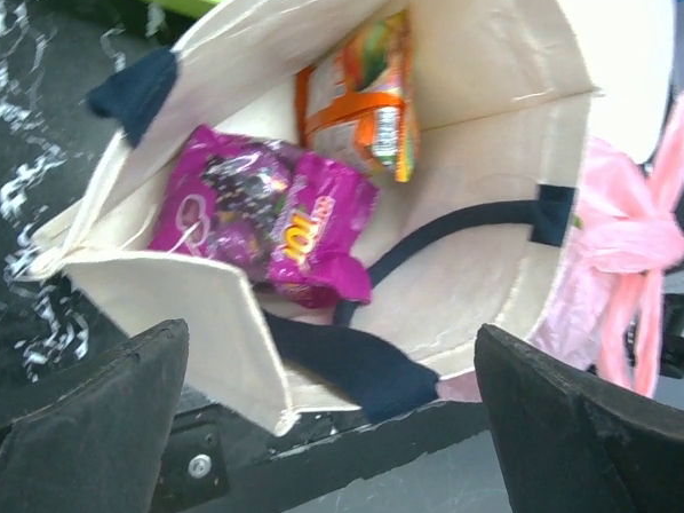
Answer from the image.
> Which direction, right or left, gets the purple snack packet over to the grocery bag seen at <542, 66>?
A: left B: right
B: right
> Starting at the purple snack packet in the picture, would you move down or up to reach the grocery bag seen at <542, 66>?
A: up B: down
A: up
